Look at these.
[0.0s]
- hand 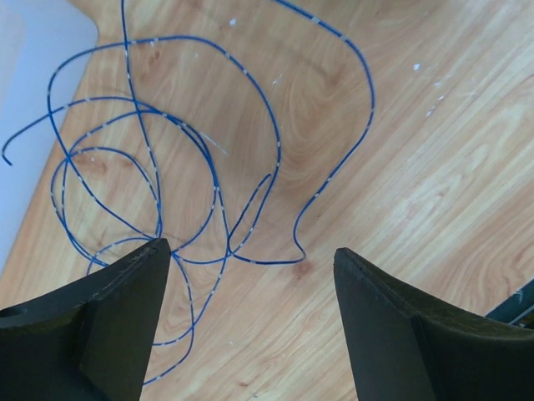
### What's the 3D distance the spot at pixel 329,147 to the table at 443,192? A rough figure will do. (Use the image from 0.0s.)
72 mm

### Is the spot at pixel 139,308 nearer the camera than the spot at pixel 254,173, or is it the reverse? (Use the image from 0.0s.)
The spot at pixel 139,308

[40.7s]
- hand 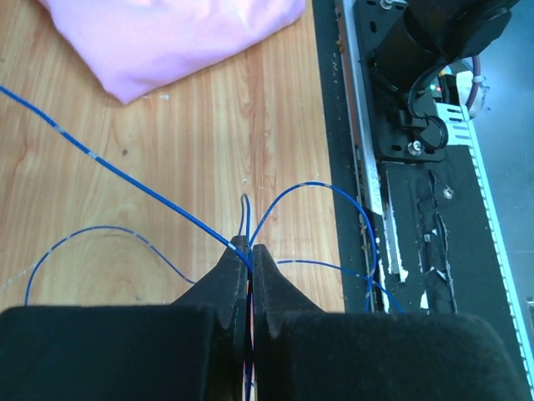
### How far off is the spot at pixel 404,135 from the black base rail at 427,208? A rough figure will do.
74 mm

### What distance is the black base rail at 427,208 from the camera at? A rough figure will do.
333 mm

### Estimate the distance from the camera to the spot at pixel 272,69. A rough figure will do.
349 mm

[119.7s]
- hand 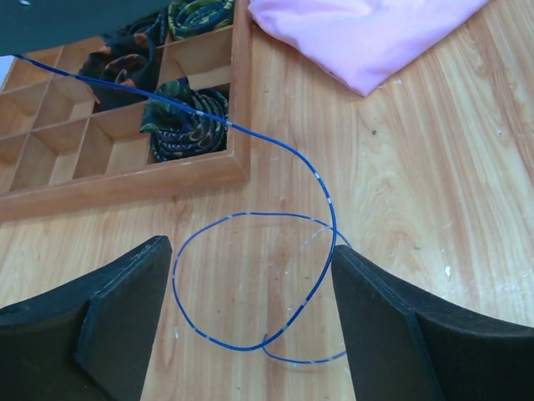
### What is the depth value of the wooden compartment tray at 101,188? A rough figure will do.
352 mm

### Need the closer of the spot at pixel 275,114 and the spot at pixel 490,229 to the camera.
The spot at pixel 490,229

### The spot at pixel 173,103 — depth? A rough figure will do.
326 mm

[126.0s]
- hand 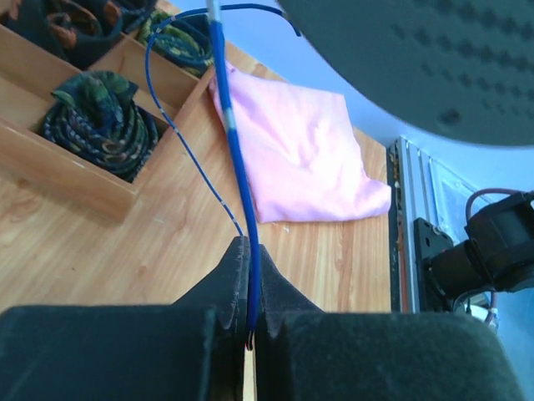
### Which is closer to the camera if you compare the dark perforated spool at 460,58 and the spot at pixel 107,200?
The dark perforated spool at 460,58

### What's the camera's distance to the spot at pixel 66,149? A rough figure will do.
260 mm

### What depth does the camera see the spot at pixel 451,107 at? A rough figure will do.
67 mm

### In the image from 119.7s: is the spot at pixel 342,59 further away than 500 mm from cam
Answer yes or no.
No

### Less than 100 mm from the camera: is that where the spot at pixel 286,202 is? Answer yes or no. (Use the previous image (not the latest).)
No

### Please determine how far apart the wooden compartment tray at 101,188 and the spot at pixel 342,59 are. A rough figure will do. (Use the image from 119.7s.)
269 mm

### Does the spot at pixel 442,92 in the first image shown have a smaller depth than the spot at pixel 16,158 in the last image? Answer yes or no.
Yes

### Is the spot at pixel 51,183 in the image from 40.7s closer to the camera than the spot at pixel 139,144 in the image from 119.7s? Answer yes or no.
Yes

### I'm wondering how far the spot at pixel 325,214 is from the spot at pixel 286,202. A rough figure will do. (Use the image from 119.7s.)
38 mm

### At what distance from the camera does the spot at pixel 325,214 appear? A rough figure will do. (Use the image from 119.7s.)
312 mm

